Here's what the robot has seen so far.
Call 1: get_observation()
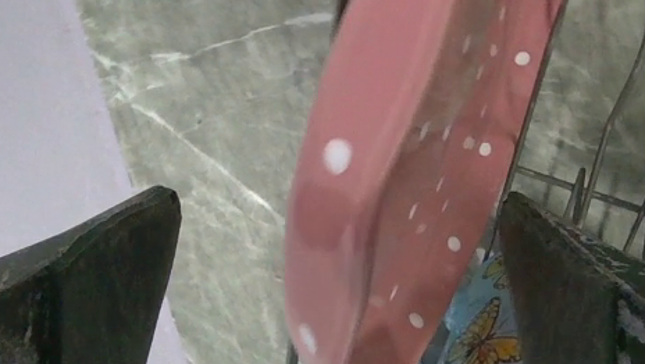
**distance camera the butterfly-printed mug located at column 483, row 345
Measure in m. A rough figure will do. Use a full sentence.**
The distance between the lens and the butterfly-printed mug located at column 483, row 345 is 0.24 m.

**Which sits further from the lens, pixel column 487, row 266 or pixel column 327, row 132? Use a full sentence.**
Of pixel column 327, row 132 and pixel column 487, row 266, the one farther from the camera is pixel column 487, row 266.

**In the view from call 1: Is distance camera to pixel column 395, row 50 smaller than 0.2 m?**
yes

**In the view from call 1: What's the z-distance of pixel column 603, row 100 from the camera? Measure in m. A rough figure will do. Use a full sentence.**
From the look of it, pixel column 603, row 100 is 0.27 m from the camera.

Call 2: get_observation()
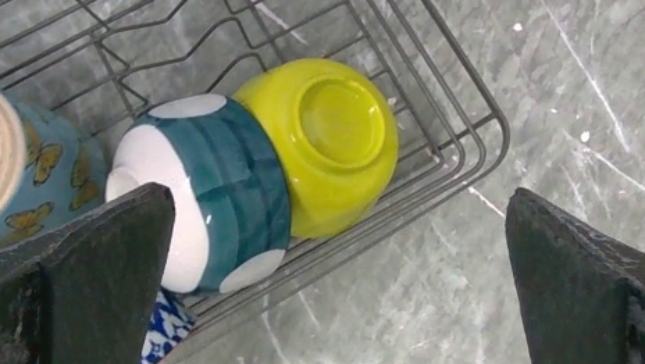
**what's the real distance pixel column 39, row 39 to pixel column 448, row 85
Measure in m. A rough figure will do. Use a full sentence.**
The vector from pixel column 39, row 39 to pixel column 448, row 85 has a length of 0.31 m.

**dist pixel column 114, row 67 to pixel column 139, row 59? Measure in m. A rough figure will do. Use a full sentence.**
Between pixel column 114, row 67 and pixel column 139, row 59, the distance is 0.02 m.

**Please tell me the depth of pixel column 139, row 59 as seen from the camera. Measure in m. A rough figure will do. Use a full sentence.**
Pixel column 139, row 59 is at a depth of 0.45 m.

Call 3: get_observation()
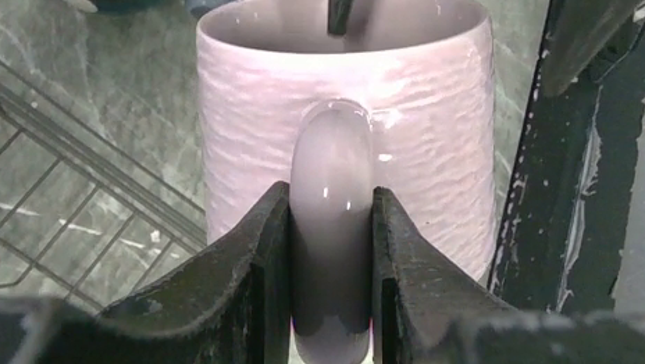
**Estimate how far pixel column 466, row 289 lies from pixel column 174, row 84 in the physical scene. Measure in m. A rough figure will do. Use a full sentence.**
The estimated distance from pixel column 466, row 289 to pixel column 174, row 84 is 0.39 m.

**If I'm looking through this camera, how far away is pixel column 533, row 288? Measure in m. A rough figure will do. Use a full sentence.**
The camera is separated from pixel column 533, row 288 by 0.49 m.

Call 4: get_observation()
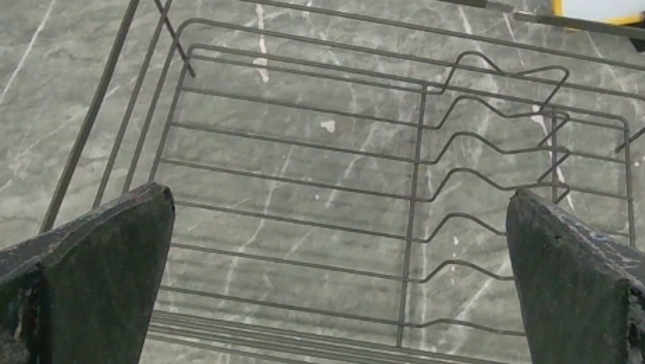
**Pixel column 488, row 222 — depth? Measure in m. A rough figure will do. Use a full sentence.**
Pixel column 488, row 222 is at a depth of 0.46 m.

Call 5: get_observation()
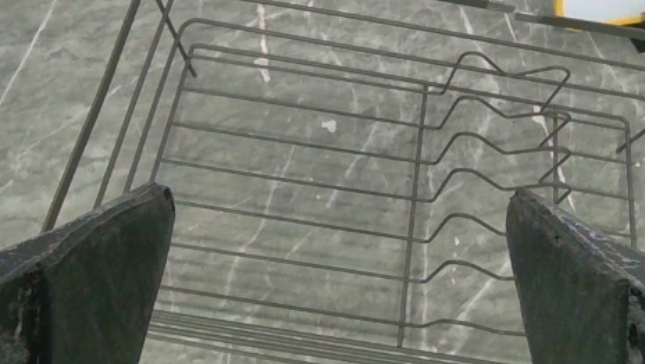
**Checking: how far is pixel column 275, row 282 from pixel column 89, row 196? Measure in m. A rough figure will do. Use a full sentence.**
The 3D distance between pixel column 275, row 282 and pixel column 89, row 196 comes to 0.15 m.

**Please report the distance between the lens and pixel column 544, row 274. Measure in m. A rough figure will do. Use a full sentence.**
In camera coordinates, pixel column 544, row 274 has a depth of 0.12 m.

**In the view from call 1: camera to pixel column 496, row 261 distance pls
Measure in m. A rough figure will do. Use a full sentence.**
The estimated depth of pixel column 496, row 261 from the camera is 0.30 m.

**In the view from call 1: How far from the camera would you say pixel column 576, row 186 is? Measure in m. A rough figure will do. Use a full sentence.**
From where the picture was taken, pixel column 576, row 186 is about 0.29 m away.

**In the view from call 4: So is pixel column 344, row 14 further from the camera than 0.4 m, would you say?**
yes

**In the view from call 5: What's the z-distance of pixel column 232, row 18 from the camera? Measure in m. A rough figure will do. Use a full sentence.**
The distance from the camera to pixel column 232, row 18 comes out to 0.52 m.

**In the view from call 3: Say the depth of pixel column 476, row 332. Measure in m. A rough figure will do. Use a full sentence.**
The z-distance from the camera to pixel column 476, row 332 is 0.03 m.

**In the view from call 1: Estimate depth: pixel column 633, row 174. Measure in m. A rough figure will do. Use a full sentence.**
Pixel column 633, row 174 has a depth from the camera of 0.28 m.

